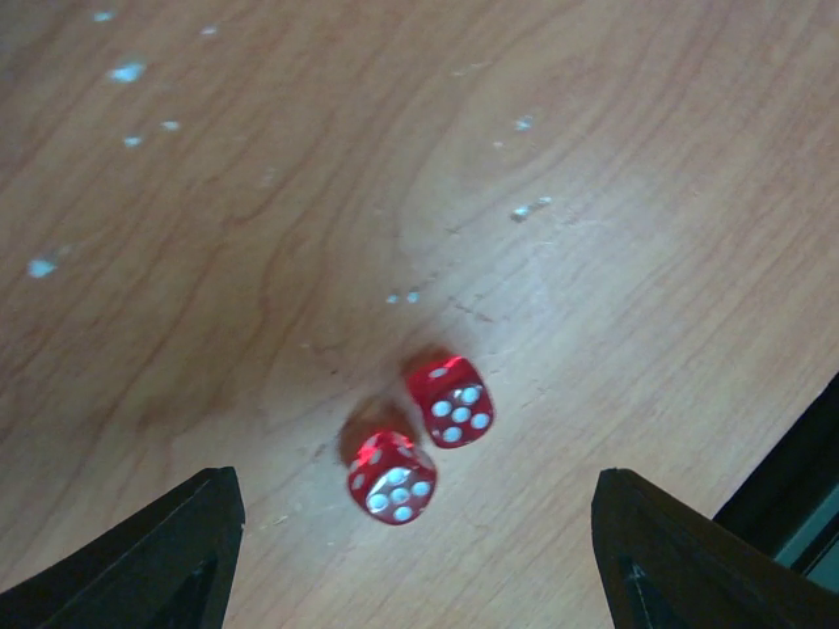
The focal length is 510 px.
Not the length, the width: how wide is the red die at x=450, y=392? roughly 15 mm
